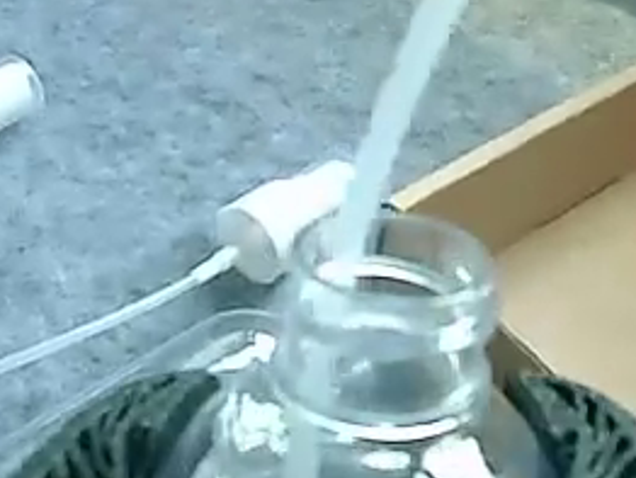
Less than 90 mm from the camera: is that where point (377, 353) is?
no
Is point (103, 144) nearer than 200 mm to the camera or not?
no
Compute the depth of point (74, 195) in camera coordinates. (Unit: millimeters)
305 mm
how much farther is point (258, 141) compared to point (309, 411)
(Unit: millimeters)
209 mm
